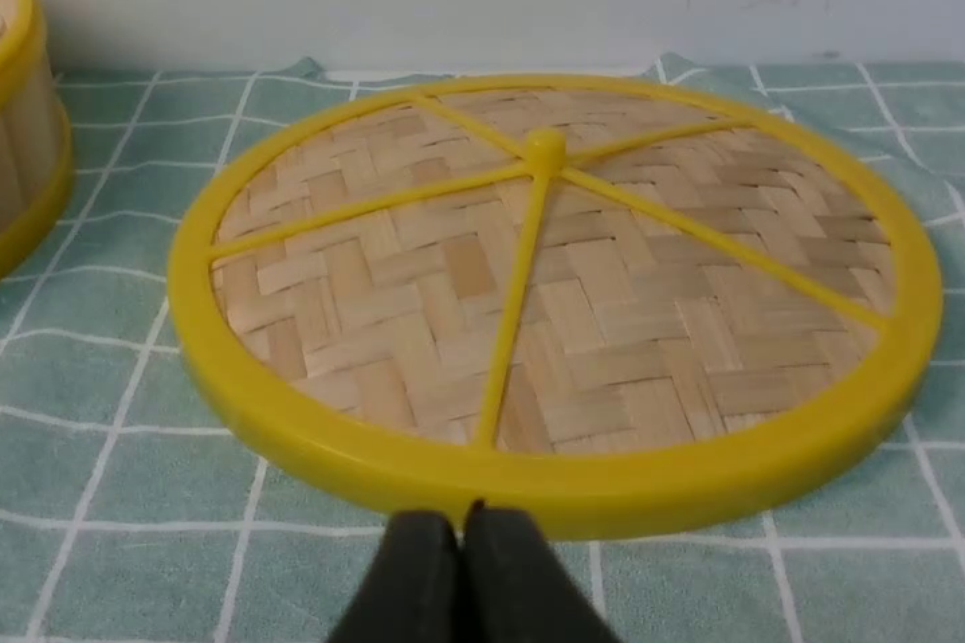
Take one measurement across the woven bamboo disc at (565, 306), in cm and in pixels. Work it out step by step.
True span ≈ 24.1 cm
Endpoints: (172, 294), (939, 318)
Span in the image = √((939 - 172)² + (318 - 294)²) = 767 px
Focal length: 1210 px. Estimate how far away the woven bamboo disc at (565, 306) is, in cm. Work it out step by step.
Distance = focal length × true span / span in the image = 1210 × 24.1 / 767 = 38.0 cm
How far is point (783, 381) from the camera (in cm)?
34.8
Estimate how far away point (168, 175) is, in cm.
50.5
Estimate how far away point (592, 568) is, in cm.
31.7
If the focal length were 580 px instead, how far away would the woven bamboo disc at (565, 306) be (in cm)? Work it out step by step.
Distance = focal length × true span / span in the image = 580 × 24.1 / 767 = 18.2 cm
